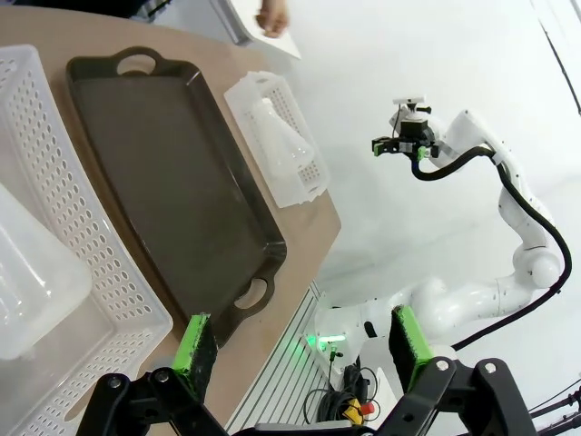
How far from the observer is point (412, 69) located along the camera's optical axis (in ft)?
4.39

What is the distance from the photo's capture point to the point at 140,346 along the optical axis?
0.24m

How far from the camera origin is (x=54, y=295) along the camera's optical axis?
0.18m

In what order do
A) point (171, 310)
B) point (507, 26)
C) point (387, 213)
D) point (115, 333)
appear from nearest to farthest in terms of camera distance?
point (115, 333), point (171, 310), point (507, 26), point (387, 213)

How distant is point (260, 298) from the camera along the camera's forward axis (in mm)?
516

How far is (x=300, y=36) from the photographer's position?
1.45 meters

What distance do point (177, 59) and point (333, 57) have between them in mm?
1109

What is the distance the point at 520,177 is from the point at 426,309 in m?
0.40

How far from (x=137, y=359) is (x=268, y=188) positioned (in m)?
0.49

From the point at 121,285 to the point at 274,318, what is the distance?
12.77 inches

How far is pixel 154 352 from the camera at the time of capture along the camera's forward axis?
1.032ft

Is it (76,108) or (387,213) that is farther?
(387,213)

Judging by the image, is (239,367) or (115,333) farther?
(239,367)

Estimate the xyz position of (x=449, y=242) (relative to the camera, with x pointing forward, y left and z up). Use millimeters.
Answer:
(1576, -828, -112)

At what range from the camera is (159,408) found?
0.288 ft

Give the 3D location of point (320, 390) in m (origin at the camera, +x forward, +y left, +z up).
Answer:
(0.887, -0.090, -0.499)

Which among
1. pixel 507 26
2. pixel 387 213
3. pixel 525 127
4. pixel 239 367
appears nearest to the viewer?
pixel 239 367

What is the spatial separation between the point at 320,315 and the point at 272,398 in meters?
0.34

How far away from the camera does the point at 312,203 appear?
2.855 feet

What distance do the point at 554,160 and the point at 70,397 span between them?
5.969ft

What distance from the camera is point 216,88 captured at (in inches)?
24.57

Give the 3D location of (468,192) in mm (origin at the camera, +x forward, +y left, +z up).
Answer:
(1455, -877, 144)

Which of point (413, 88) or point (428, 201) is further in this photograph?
point (428, 201)
